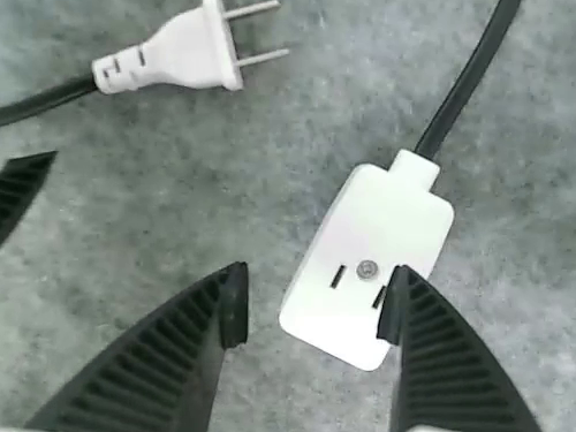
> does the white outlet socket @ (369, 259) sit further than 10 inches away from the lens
No
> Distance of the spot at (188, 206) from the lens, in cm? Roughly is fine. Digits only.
16
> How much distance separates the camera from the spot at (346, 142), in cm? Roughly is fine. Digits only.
15
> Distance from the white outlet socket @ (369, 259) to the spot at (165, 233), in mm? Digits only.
64
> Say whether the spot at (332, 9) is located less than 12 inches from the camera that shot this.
Yes
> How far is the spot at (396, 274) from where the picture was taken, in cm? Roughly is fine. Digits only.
12
